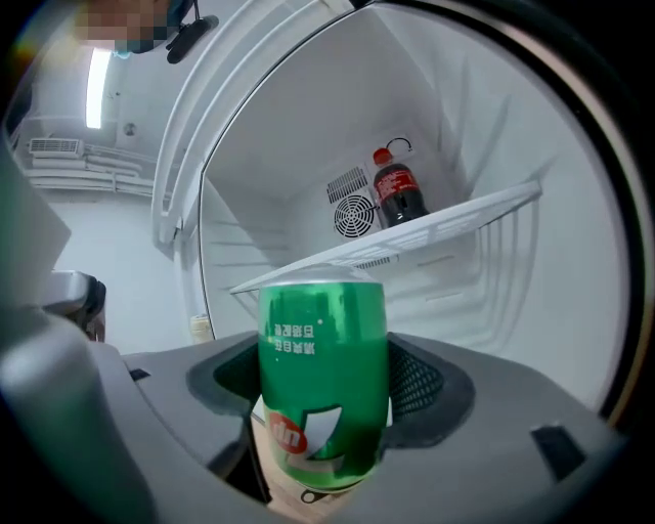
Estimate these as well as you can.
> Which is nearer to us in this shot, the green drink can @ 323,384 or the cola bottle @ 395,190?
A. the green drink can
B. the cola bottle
A. the green drink can
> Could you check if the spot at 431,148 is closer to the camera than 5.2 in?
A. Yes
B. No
B. No
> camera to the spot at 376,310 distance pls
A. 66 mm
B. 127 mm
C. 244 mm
A. 66 mm
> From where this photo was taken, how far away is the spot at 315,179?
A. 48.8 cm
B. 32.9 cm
B. 32.9 cm
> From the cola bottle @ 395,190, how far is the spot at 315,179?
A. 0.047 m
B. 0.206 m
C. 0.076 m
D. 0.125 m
B. 0.206 m
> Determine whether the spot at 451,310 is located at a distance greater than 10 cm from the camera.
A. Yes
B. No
A. Yes
